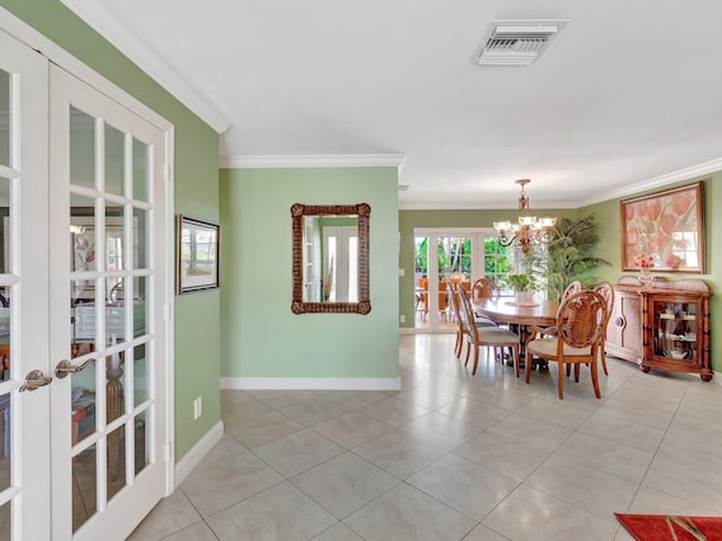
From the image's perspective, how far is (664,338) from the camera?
3.87 m

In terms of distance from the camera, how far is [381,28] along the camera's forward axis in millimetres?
1541

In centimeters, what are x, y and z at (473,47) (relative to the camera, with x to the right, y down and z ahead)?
(57, -112, 166)

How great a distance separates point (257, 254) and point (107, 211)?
1.96 m

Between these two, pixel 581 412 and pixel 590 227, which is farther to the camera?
pixel 590 227

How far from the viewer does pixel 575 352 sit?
3315 mm

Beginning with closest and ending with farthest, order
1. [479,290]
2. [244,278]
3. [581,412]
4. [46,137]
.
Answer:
[46,137]
[581,412]
[244,278]
[479,290]

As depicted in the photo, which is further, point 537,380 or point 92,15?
point 537,380

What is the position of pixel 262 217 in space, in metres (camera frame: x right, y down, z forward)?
(-1.01, -0.55, 3.48)

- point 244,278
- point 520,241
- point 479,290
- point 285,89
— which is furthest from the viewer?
point 479,290

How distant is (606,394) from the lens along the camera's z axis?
129 inches

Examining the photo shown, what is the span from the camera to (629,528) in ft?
5.26

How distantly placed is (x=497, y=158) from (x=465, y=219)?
264cm

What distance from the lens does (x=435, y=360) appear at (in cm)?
451

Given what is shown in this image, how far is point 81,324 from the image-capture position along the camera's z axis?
1.45 m

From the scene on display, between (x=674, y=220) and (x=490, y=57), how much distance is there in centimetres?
393

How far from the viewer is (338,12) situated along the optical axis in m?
1.45

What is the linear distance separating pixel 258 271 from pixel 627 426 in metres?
3.57

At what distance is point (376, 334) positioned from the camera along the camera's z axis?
3.44 m

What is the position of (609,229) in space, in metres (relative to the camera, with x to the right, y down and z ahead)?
(3.89, -0.65, 5.09)

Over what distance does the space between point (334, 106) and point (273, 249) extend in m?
1.67

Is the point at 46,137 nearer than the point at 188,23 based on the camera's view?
Yes

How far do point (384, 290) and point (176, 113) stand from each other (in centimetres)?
224
